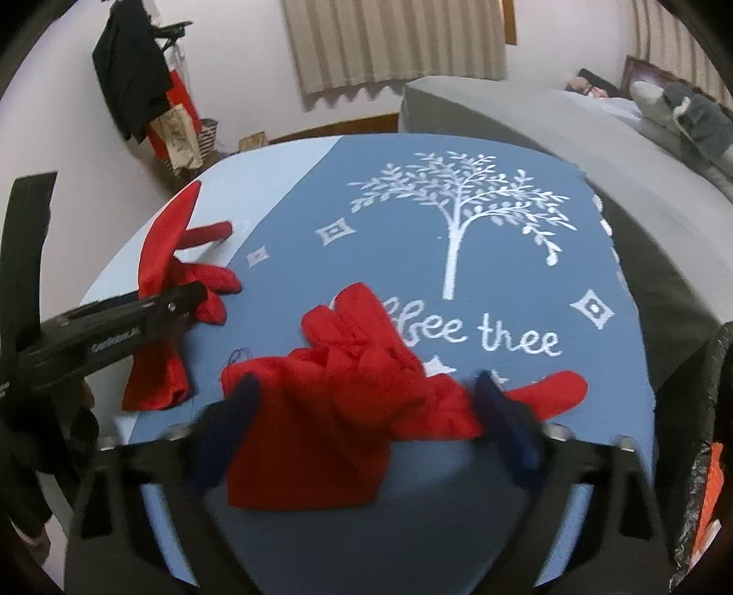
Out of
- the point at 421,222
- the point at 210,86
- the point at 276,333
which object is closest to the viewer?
the point at 276,333

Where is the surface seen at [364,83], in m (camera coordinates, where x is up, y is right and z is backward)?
(1.521, -0.030, -1.530)

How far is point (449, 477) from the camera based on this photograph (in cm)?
9.5

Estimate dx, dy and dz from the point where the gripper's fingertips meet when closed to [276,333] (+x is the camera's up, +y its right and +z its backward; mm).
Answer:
(17, -56, -30)

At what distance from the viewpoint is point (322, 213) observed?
0.767 ft

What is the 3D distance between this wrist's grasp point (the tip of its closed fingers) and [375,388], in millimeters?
29

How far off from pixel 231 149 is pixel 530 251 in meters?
2.227

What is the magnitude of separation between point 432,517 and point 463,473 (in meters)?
0.023

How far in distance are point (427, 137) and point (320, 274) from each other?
270 mm

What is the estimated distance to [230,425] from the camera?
8.0cm

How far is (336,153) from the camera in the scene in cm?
32.4

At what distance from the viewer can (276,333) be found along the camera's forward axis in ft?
0.521

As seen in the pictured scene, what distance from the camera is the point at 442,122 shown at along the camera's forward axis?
97.2 cm

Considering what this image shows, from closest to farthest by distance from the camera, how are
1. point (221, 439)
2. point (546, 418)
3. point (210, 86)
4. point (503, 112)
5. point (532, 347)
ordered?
1. point (221, 439)
2. point (546, 418)
3. point (532, 347)
4. point (503, 112)
5. point (210, 86)

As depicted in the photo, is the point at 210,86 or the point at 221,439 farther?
the point at 210,86

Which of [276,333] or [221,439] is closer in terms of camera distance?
[221,439]

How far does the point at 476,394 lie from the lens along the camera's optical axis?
103 mm

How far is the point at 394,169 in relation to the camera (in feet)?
0.885

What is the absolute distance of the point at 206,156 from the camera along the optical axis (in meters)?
1.263

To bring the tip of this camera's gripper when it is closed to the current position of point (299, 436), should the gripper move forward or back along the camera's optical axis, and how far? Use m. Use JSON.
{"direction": "back", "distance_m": 0.022}

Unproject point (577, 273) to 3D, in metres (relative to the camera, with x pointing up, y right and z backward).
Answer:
(0.018, 0.142, -0.151)

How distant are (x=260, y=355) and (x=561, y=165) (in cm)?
37.8

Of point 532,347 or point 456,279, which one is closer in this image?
point 532,347

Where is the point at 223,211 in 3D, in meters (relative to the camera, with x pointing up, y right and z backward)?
(0.102, -0.164, -0.276)

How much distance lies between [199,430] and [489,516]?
0.111 meters

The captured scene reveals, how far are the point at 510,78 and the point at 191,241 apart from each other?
2558 mm

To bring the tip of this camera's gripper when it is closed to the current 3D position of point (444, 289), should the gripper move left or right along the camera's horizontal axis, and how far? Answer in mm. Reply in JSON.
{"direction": "right", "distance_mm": 43}
